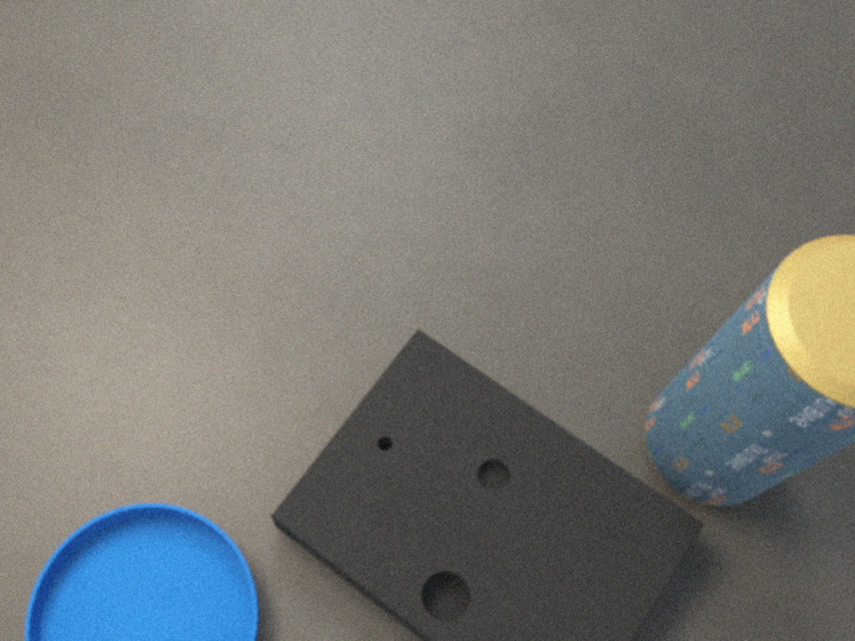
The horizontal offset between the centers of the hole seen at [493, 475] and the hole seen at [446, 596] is 4.8 centimeters.
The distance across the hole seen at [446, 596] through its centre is 1.8 centimeters.
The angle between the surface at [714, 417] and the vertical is 0°.
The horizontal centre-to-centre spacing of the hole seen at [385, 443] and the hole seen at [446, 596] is 6.0 centimeters.
